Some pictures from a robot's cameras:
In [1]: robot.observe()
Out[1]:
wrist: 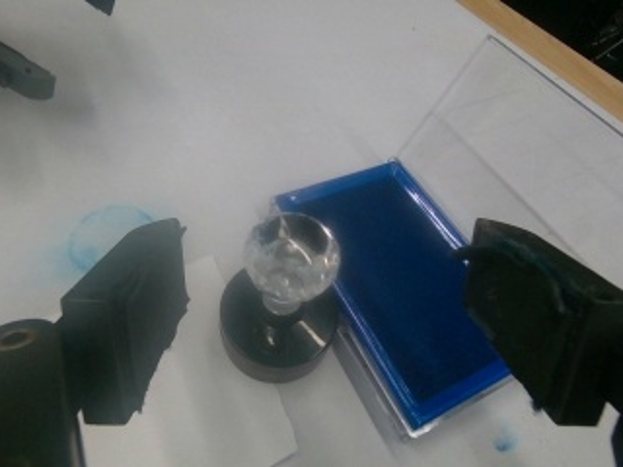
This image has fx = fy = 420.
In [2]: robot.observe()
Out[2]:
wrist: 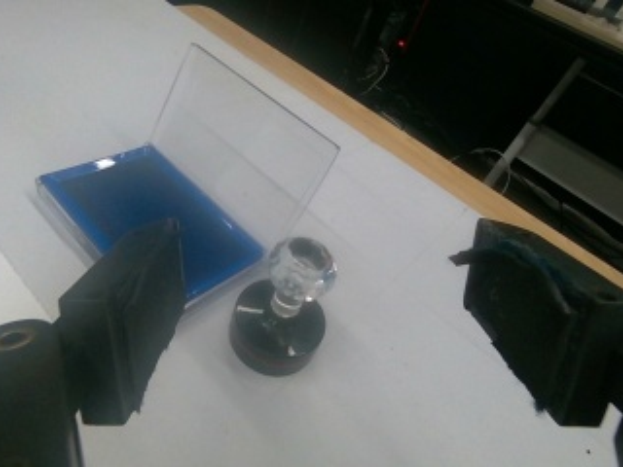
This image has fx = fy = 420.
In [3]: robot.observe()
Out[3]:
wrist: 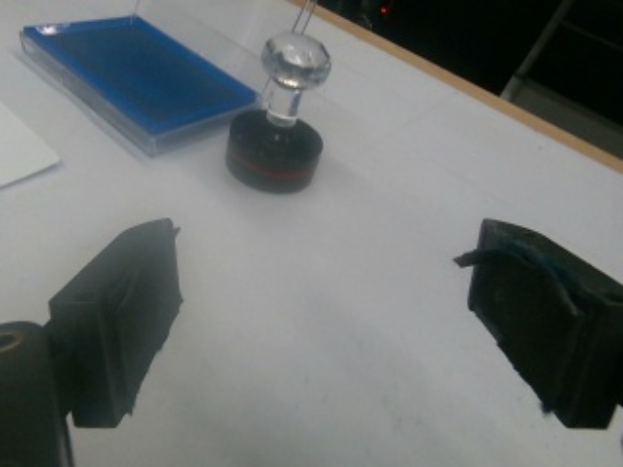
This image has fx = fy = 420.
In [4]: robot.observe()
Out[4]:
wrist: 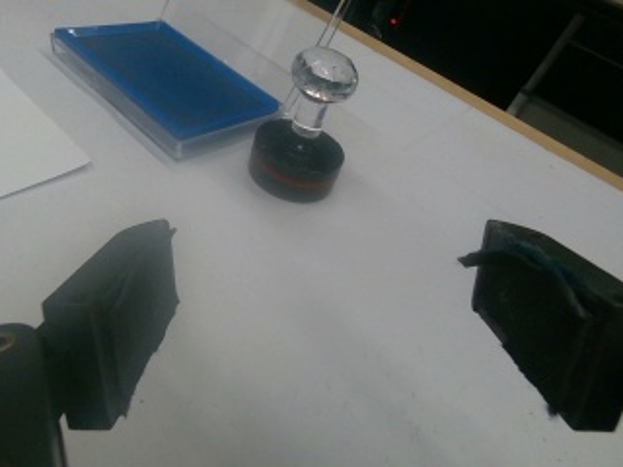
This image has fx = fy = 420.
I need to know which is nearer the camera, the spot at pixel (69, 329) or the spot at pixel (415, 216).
the spot at pixel (69, 329)

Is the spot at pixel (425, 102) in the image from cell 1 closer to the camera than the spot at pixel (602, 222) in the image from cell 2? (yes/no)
yes

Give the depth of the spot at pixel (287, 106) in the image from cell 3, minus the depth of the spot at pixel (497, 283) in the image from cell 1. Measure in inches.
5.0 inches

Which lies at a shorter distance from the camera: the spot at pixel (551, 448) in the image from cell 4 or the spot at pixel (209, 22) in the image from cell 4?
the spot at pixel (551, 448) in the image from cell 4

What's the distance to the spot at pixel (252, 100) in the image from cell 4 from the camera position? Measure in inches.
10.9 inches

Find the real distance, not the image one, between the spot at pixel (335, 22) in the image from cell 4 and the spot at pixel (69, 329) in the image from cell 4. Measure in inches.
10.2 inches

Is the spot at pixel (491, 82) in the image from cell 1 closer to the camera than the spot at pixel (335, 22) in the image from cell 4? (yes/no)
yes

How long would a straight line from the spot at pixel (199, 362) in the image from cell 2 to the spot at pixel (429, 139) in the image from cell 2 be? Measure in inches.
74.2 inches

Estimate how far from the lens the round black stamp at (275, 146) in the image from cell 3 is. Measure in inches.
8.8 inches

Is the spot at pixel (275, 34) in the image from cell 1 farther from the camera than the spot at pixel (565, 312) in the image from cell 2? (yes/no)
yes

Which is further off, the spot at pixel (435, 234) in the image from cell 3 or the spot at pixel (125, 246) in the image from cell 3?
the spot at pixel (435, 234) in the image from cell 3

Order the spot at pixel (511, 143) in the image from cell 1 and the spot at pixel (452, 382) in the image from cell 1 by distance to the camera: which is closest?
the spot at pixel (452, 382) in the image from cell 1

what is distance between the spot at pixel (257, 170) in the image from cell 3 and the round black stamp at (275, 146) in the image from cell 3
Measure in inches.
0.6 inches

